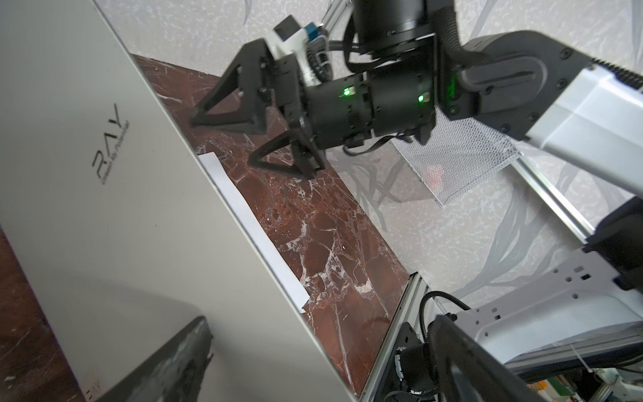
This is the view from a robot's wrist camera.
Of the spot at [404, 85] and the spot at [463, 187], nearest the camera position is the spot at [404, 85].
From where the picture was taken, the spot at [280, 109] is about 18.2 centimeters away.
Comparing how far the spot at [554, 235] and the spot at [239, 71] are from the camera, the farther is the spot at [554, 235].
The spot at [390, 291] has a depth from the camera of 55.6 centimeters.
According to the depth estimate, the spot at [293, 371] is 8.2 centimeters from the camera.
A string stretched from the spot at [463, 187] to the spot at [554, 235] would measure 23.0 centimeters.
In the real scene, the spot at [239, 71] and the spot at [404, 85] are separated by 13.1 centimeters, point to point.
